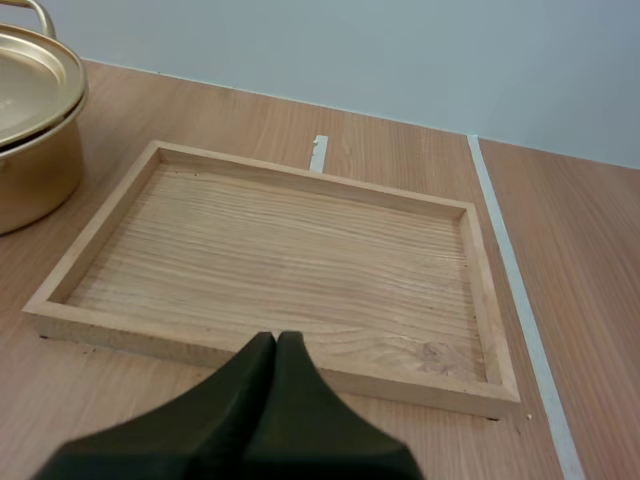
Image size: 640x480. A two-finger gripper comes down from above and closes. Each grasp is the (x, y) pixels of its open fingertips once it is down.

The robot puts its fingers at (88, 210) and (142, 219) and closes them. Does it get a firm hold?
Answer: No

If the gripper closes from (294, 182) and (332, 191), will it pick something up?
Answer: No

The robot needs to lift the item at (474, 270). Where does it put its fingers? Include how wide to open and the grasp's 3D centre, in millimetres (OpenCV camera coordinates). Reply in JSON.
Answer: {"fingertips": [[329, 214], [340, 171]], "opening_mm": 55, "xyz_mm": [10, -42, 311]}

